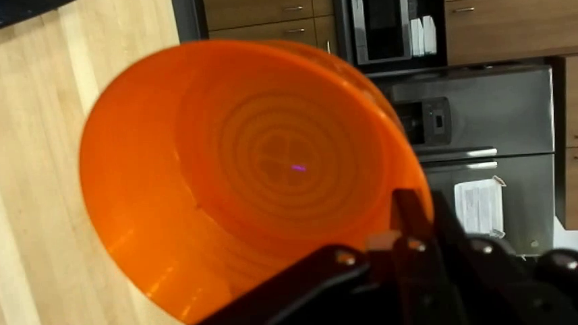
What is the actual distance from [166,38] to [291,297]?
585 millimetres

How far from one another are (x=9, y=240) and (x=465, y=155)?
2349 millimetres

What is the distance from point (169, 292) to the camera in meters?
0.19

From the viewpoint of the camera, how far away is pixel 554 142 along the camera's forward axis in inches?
94.28

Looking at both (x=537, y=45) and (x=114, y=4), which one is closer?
(x=114, y=4)

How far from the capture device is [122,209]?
0.621ft

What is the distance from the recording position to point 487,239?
12.6 cm

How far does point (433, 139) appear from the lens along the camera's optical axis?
246.5 centimetres

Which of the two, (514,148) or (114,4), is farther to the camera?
(514,148)

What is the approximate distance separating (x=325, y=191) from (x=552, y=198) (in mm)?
2559

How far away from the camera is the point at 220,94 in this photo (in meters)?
0.18

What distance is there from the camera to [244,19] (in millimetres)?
2872

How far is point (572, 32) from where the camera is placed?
2.46 m

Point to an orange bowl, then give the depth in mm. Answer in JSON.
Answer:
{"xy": [279, 149], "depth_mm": 190}

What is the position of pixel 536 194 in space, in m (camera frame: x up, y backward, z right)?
(-0.161, -2.391, 1.247)

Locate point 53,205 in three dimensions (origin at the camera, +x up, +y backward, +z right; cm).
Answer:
(-3.6, -43.0, -19.4)

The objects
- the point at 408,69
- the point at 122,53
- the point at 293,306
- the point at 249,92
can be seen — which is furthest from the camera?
the point at 408,69

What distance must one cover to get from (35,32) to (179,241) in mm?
322
